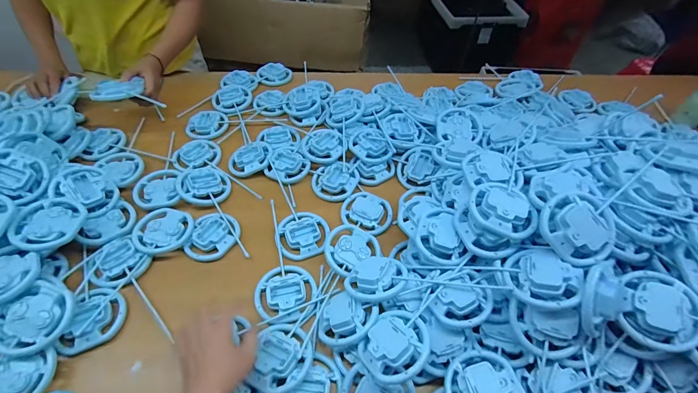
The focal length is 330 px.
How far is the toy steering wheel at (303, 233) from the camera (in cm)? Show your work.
Endpoints: (277, 231), (329, 231)
Real size ≈ 10.0 cm
Size in the image = 329 − 277 = 52 px
Distance = focal length × real size ÷ size in the image = 330 × 10.0 ÷ 52 = 63.5 cm
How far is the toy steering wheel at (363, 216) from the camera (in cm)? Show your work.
Endpoints: (342, 203), (392, 222)
Real size ≈ 10.8 cm
Size in the image = √((392 − 342)² + (222 − 203)²) = 53 px
Distance = focal length × real size ÷ size in the image = 330 × 10.8 ÷ 53 = 67.2 cm
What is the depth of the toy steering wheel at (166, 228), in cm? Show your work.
Endpoints: (132, 231), (192, 231)
Real size ≈ 11.4 cm
Size in the image = 192 − 132 = 60 px
Distance = focal length × real size ÷ size in the image = 330 × 11.4 ÷ 60 = 62.7 cm
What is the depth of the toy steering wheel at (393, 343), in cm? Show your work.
Endpoints: (394, 310), (394, 384)
Real size ≈ 10.3 cm
Size in the image = 384 − 310 = 74 px
Distance = focal length × real size ÷ size in the image = 330 × 10.3 ÷ 74 = 45.9 cm
